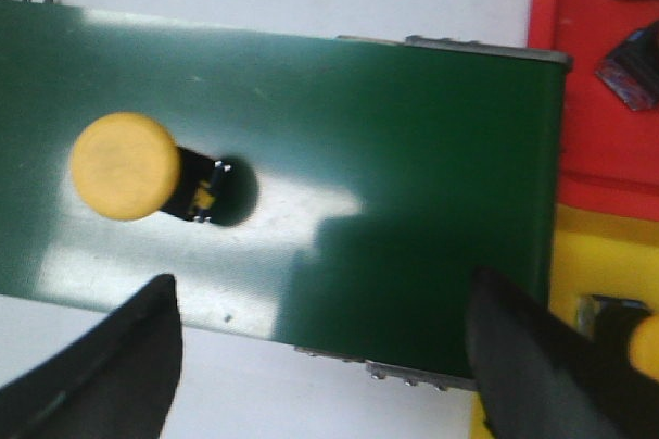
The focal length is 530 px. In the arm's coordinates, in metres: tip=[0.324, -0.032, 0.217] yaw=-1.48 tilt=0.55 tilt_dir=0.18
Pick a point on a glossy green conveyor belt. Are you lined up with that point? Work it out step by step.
Glossy green conveyor belt: at (403, 161)
Going straight down, the gripper lands at: (348, 288)
Offset right in the image: about 0.027 m
Offset up in the image: about 0.057 m
Image right, in the arm's axes = (cos(yaw), sin(yaw)) = (cos(-1.48), sin(-1.48)) = (0.091, -0.996)
Image up, in the arm's axes = (-sin(yaw), cos(yaw)) = (0.996, 0.091)
Move = offset right * image right + offset up * image up = 0.027 * (0.091, -0.996) + 0.057 * (0.996, 0.091) = (0.059, -0.022) m
Target = tip + move = (0.324, -0.032) + (0.059, -0.022) = (0.383, -0.054) m
Length of the move = sqrt(0.059^2 + (-0.022)^2) = 0.063 m
Lined up (within 0.02 m)? 0.063 >= 0.02, so no
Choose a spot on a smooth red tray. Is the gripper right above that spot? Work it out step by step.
Smooth red tray: at (615, 146)
Going straight down, the gripper lands at: (348, 288)
Offset right in the image: about 0.153 m
Offset up in the image: about 0.074 m
Image right, in the arm's axes = (cos(yaw), sin(yaw)) = (cos(-1.48), sin(-1.48)) = (0.091, -0.996)
Image up, in the arm's axes = (-sin(yaw), cos(yaw)) = (0.996, 0.091)
Move = offset right * image right + offset up * image up = 0.153 * (0.091, -0.996) + 0.074 * (0.996, 0.091) = (0.088, -0.146) m
Target = tip + move = (0.324, -0.032) + (0.088, -0.146) = (0.412, -0.178) m
Length of the move = sqrt(0.088^2 + (-0.146)^2) = 0.170 m
Lined up (within 0.02 m)? 0.170 >= 0.02, so no
